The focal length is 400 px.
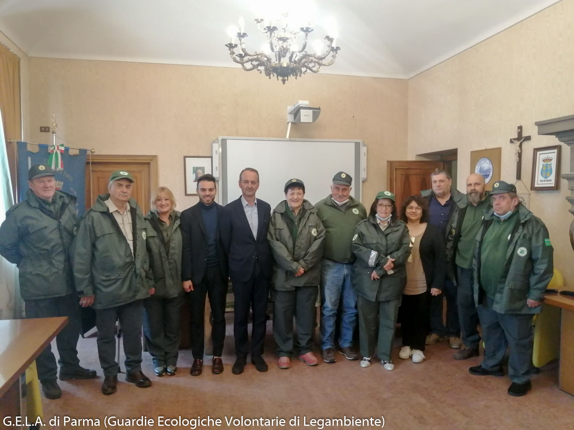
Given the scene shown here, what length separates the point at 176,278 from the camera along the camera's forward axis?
9.08 ft

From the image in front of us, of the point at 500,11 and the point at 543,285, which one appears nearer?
the point at 543,285

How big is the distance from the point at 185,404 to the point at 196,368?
0.43 meters

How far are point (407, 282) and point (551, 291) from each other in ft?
3.13

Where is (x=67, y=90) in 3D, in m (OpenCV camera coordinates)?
(-2.50, -1.42, 4.59)

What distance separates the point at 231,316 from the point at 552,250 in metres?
3.11

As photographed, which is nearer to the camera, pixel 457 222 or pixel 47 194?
pixel 47 194

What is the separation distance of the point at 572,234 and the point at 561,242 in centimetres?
53

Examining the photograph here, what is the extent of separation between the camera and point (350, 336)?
126 inches

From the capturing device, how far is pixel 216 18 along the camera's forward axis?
15.1ft

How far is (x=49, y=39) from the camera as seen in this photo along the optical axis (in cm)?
444

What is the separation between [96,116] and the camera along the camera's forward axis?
15.3 feet

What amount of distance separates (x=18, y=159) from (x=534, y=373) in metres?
4.71

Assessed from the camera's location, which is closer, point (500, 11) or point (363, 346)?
point (363, 346)

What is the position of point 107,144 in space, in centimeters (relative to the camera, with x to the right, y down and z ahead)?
(-210, -83, 471)

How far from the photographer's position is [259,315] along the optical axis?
295 cm

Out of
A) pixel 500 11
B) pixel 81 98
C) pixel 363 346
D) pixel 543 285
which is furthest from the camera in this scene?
pixel 81 98

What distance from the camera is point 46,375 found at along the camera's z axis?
8.34 ft

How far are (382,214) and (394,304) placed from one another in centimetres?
66

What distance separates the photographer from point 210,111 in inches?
194

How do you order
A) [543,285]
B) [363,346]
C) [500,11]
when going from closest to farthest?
[543,285]
[363,346]
[500,11]

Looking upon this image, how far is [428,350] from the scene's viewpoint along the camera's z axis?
3328mm

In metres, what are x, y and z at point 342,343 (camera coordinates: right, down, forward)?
(0.45, 1.03, 3.22)
